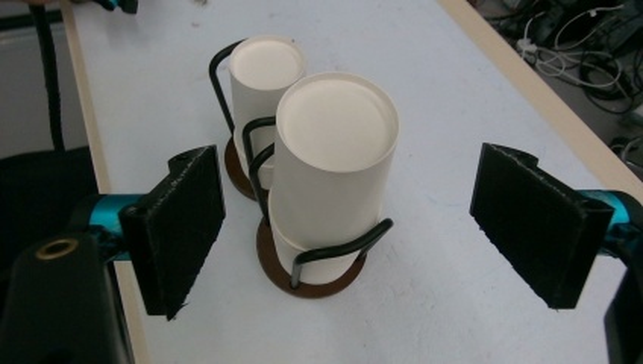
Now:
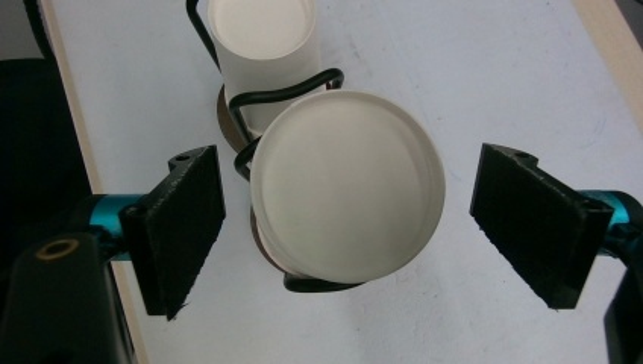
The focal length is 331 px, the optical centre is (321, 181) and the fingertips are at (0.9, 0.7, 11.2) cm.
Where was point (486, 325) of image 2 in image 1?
[484, 331]
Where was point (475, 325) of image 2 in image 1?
[474, 331]
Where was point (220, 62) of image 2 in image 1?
[232, 112]
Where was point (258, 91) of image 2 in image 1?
[264, 117]
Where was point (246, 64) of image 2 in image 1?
[257, 95]
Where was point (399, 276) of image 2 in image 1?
[396, 291]
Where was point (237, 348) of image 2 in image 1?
out of view
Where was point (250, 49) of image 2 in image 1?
[260, 84]
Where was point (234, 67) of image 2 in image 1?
[247, 99]
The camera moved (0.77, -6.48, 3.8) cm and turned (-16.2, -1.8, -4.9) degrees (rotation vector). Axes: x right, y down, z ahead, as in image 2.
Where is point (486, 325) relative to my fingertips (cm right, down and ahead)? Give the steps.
Same point in image 1: (484, 331)
Lens distortion: small
Without the rotation = (484, 331) rotated by (16.2, 1.8, 4.9) degrees = (474, 242)
Shift in y = 242 - 325 = -83 px
Pixels from centre = 242 - 181 = 61 px
Depth = (focal length * move down - pixels from centre * move ahead) / shift = (331 * (-6.48) - 61 * 3.8) / (-83) = (-2144.88 - 231.8) / (-83) = -2376.68 / (-83) = 28.6 cm
Right of the camera ≈ 14.4 cm
Down from the camera ≈ 12.6 cm
From the fingertips = (right, down, depth) - fingertips = (14.4, 12.6, 28.6) - (0.9, 0.7, 11.2) = (13.5, 11.9, 17.4) cm
Would closing now pinch that exact spot? no
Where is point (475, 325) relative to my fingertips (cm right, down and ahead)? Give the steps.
Same point in image 1: (474, 331)
Lens distortion: small
Without the rotation = (474, 331) rotated by (16.2, 1.8, 4.9) degrees = (464, 242)
Shift in y = 242 - 325 = -83 px
Pixels from centre = 242 - 181 = 61 px
Depth = (focal length * move down - pixels from centre * move ahead) / shift = (331 * (-6.48) - 61 * 3.8) / (-83) = (-2144.88 - 231.8) / (-83) = -2376.68 / (-83) = 28.6 cm
Right of the camera ≈ 13.5 cm
Down from the camera ≈ 12.6 cm
From the fingertips = (right, down, depth) - fingertips = (13.5, 12.6, 28.6) - (0.9, 0.7, 11.2) = (12.6, 11.9, 17.4) cm
Would closing now pinch that exact spot? no
